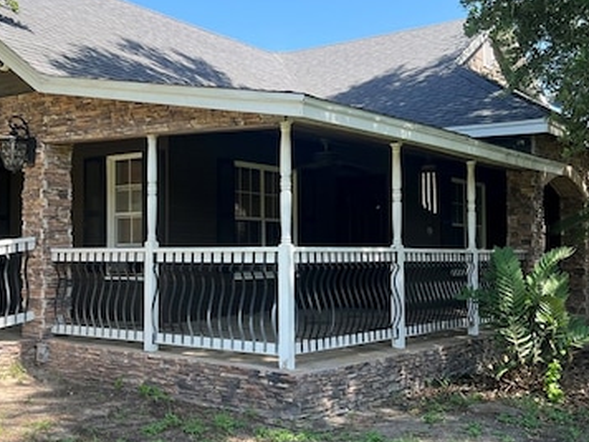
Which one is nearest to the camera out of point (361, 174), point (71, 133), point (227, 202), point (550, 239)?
point (71, 133)

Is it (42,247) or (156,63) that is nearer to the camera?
(42,247)

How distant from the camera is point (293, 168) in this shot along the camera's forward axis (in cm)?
1117

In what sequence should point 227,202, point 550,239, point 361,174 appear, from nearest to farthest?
point 227,202 < point 361,174 < point 550,239

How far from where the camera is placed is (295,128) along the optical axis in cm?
816

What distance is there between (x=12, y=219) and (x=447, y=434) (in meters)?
7.27

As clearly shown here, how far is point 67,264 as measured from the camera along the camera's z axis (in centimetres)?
851

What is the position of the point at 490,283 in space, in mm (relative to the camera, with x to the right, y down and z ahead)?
(2418, 785, 9257)

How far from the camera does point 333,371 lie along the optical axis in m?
6.99

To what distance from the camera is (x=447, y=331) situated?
1029 centimetres

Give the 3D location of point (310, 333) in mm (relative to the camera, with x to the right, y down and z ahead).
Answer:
(167, 1298, 8280)

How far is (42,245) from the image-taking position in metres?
8.39

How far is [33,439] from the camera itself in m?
5.72

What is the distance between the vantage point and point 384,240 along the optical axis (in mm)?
12616

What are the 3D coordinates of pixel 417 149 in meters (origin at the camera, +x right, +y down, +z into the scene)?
(1.67, -0.98, 10.06)

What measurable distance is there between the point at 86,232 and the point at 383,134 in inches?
178

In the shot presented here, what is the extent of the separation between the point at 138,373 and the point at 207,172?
3356mm

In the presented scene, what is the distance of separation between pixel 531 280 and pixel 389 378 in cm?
203

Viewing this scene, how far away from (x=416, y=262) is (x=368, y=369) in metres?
1.77

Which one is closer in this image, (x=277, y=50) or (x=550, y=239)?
(x=550, y=239)

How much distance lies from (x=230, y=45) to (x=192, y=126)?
7872 mm

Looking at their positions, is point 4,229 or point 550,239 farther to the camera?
point 550,239

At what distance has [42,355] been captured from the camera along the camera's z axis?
822 centimetres
